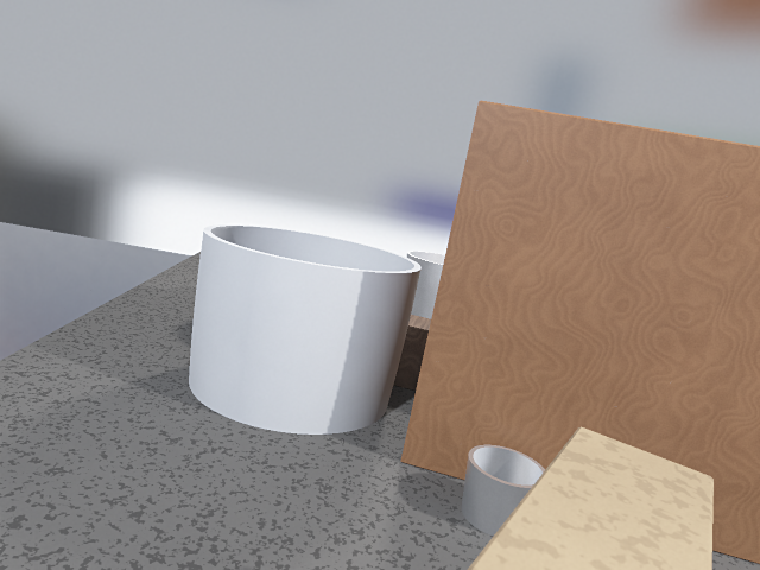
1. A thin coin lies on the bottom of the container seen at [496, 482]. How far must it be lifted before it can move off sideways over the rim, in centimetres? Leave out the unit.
2
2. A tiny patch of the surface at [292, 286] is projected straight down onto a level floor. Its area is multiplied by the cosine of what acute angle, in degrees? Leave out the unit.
90
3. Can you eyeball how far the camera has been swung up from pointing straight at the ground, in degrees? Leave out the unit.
79
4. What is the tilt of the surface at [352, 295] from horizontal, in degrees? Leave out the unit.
90
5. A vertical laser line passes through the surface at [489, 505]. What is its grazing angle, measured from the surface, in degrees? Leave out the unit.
6
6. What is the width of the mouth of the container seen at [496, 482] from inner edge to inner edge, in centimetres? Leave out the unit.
3
